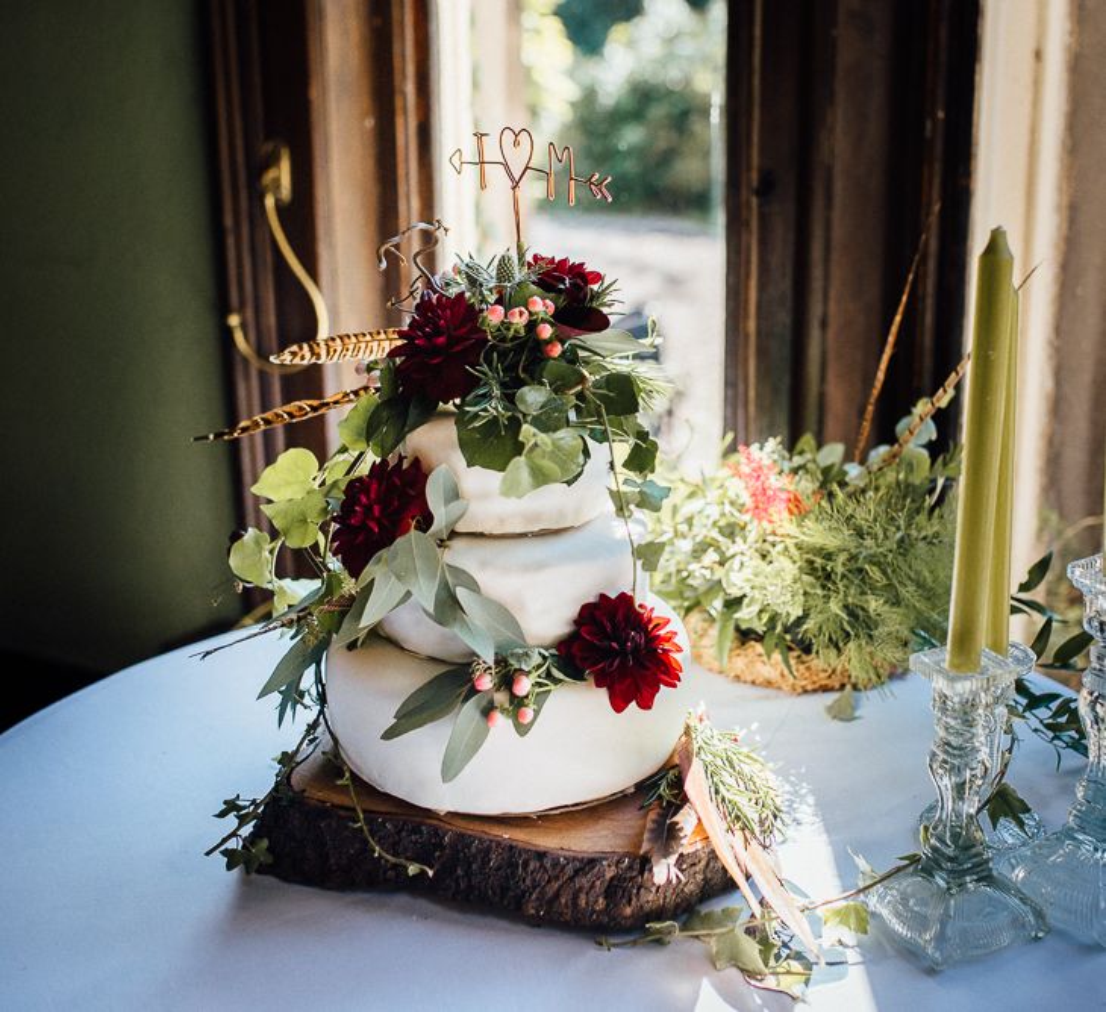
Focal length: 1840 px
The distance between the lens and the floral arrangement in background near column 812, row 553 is 1.469 metres.
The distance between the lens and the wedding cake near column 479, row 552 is 1.165 metres.
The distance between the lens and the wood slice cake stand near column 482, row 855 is 1.156 metres.
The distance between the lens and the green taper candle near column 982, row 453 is 1.041 metres.
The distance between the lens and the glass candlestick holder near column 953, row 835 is 1.124 metres.
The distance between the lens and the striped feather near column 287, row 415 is 1.207 metres.
